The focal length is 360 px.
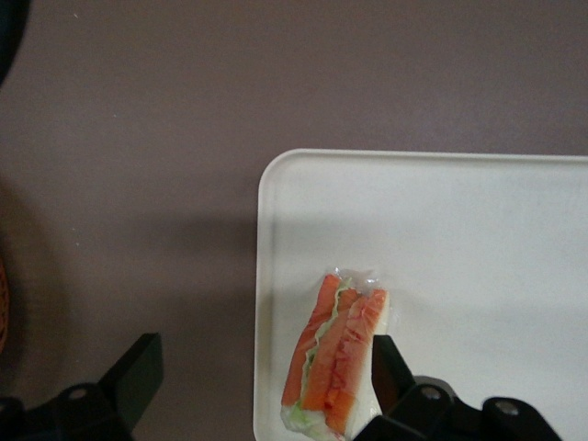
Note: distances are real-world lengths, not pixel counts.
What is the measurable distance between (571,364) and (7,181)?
19.72 inches

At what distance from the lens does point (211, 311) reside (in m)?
0.311

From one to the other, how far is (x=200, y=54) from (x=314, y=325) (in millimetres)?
231

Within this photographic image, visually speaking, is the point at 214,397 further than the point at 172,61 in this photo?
Yes

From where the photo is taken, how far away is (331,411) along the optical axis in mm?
193

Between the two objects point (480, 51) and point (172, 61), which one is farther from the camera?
point (172, 61)

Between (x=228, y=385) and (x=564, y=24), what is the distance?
1.247 ft

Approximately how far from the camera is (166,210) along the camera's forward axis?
0.308 metres

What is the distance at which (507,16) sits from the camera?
0.821ft

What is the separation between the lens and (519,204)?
0.855ft

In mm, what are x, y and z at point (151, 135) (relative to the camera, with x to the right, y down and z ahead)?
(-124, -77, 302)

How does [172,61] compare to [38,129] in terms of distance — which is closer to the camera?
[172,61]

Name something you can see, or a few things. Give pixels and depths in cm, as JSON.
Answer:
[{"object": "tray", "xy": [458, 239], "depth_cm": 27.0}]

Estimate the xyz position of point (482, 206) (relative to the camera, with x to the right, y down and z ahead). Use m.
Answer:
(0.139, -0.014, 0.265)

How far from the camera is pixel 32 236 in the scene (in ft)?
1.087

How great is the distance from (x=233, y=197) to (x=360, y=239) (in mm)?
109

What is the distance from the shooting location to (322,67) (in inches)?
10.78

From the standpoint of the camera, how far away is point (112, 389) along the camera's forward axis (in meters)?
0.112
